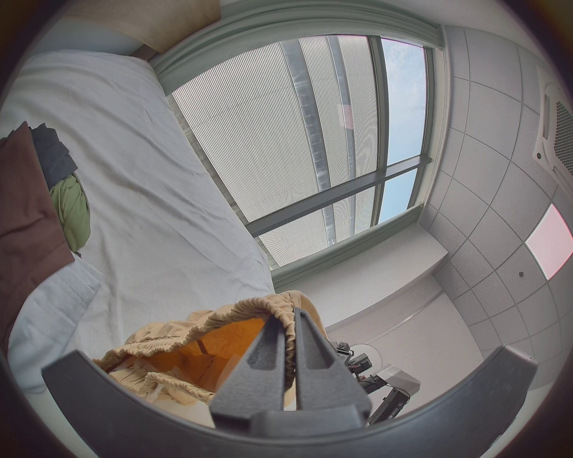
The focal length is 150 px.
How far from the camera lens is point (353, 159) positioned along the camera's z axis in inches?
57.28

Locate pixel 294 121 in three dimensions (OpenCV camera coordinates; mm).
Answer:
(59, -847, 1063)

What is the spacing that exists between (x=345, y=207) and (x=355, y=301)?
1249 millimetres

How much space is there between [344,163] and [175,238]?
5.142 ft

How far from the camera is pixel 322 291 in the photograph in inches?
80.93

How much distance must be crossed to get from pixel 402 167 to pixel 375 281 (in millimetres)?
1562

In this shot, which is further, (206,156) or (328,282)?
(328,282)

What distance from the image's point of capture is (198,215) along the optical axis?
2.165 feet

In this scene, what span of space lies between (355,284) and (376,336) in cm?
103.1

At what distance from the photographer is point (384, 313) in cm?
209.0

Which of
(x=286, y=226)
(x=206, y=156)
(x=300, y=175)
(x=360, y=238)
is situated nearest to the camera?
(x=206, y=156)

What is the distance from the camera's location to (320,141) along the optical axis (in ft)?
4.06

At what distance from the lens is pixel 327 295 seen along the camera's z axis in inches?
79.01

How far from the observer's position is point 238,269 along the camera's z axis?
0.86 meters

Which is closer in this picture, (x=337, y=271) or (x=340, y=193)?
(x=340, y=193)

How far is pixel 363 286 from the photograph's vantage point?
193.6cm

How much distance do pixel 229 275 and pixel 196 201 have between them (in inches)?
15.79

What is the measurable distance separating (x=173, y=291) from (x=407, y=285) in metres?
2.63

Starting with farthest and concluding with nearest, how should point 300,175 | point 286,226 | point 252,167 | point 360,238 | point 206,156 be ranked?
point 360,238 > point 286,226 > point 300,175 > point 252,167 > point 206,156

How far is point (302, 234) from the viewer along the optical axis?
1.81 metres

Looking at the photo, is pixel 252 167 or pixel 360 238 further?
pixel 360 238

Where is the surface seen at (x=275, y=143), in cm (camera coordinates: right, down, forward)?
(-8.8, -69.2, 114.4)

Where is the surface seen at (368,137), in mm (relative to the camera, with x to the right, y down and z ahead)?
(833, -934, 1313)
